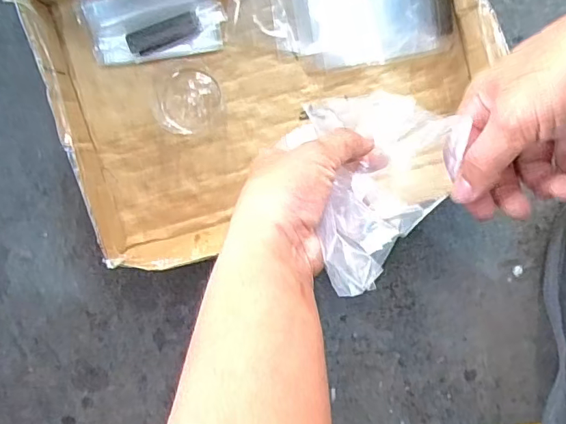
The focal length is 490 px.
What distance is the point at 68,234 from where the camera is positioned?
466 mm

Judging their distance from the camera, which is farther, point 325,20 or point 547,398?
point 547,398

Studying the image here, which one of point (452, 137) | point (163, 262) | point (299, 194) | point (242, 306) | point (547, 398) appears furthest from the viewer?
point (547, 398)

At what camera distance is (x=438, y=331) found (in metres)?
0.481

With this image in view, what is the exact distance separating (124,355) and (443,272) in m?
0.322

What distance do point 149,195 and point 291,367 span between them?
0.258m

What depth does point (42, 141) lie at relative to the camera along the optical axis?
451 millimetres

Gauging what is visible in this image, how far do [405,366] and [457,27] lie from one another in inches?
12.57

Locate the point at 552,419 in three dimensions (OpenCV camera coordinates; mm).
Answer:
(258, 198, 473)

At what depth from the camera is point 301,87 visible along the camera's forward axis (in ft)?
1.433

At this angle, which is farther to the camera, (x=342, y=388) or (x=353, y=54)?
(x=342, y=388)

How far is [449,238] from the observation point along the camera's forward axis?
46.7cm

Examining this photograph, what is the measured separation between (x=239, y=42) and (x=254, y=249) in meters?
0.228

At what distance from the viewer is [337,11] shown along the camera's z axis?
412 mm

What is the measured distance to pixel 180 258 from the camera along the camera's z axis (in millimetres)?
407

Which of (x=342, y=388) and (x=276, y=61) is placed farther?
(x=342, y=388)

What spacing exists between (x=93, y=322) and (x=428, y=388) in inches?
13.17

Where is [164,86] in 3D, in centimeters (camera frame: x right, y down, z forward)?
(-10.4, -11.0, 43.5)

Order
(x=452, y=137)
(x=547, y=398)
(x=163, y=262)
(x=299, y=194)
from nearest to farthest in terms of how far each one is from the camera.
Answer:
(x=299, y=194) < (x=452, y=137) < (x=163, y=262) < (x=547, y=398)

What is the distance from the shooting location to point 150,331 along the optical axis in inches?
19.00

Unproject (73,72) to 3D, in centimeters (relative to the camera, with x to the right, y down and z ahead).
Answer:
(-18.2, -12.1, 42.9)

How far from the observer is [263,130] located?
1.456 ft

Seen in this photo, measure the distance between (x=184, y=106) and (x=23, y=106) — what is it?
0.477ft
